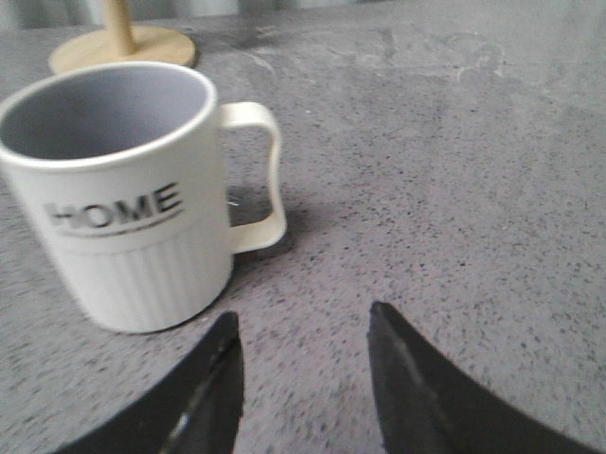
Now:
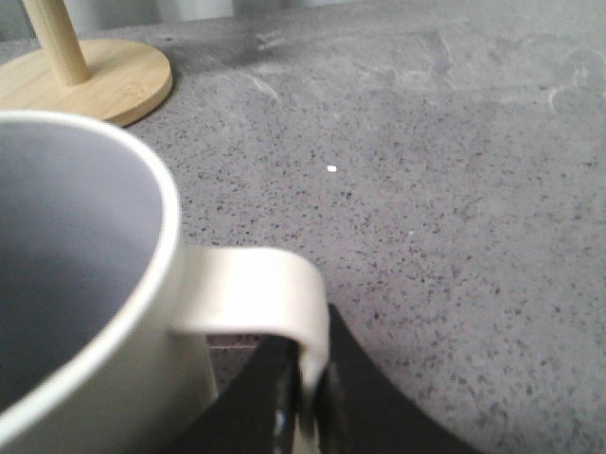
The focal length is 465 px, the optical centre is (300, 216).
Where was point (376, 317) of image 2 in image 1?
[329, 183]
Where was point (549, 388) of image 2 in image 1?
[420, 210]
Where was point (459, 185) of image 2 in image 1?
[389, 121]
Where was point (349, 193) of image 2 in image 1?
[318, 125]
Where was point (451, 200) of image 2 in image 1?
[382, 129]
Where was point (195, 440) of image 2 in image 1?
on the gripper
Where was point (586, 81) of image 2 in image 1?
[486, 64]
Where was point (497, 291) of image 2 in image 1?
[401, 172]
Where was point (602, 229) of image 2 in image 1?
[470, 143]
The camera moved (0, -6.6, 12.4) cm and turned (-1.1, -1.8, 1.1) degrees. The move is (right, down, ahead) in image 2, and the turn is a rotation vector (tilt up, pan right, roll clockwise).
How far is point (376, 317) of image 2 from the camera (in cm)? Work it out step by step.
In image 1: (329, 183)
Lens distortion: small
Without the rotation = (329, 183) rotated by (1.1, 1.8, -1.1) degrees = (343, 173)
Disparity in y = 173 - 317 = -144 px
Pixels from centre = 173 - 216 = -43 px
Depth = (focal length · move down - pixels from centre · move ahead) / disparity = (465 · (-6.6) - (-43) · 12.4) / (-144) = (-3069 - (-533.2)) / (-144) = -2535.8 / (-144) = 17.6 cm
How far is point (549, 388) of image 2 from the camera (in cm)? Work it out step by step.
In image 1: (420, 210)
Lens distortion: small
Without the rotation = (420, 210) rotated by (1.1, 1.8, -1.1) degrees = (436, 199)
Disparity in y = 199 - 388 = -189 px
Pixels from centre = 199 - 216 = -17 px
Depth = (focal length · move down - pixels from centre · move ahead) / disparity = (465 · (-6.6) - (-17) · 12.4) / (-189) = (-3069 - (-210.8)) / (-189) = -2858.2 / (-189) = 15.1 cm
